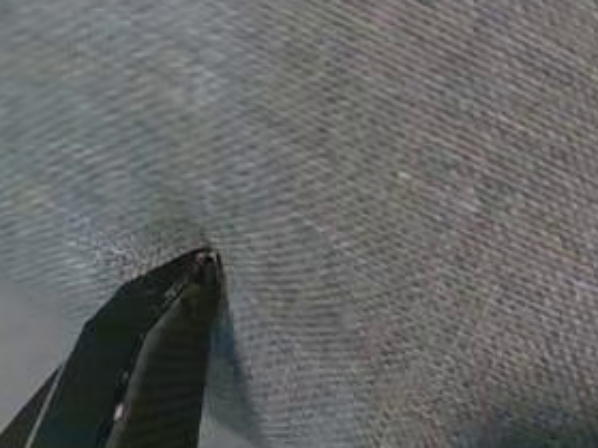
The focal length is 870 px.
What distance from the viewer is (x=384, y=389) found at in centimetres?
10.2

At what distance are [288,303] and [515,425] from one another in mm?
30

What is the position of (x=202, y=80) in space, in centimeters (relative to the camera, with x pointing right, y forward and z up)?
(-1.1, 10.4, 1.7)

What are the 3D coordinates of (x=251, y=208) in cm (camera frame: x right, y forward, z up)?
(-0.5, 10.4, 0.2)

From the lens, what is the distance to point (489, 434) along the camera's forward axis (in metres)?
0.10

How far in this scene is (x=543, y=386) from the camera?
9.8cm

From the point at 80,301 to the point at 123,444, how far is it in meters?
0.04

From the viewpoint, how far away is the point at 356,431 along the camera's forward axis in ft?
0.34

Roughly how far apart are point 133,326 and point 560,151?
0.163ft

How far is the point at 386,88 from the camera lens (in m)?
0.10

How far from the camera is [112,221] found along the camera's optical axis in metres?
0.11

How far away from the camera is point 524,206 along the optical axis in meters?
0.10

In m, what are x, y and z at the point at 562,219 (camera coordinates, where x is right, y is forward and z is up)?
(0.030, 0.096, 0.000)

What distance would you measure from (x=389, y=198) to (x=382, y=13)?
0.02 meters

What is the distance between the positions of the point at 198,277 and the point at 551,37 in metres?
0.05

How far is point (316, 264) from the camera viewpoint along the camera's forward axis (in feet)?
0.34

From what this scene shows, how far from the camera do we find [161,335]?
0.09 m

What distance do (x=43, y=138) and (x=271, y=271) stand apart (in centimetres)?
3.3
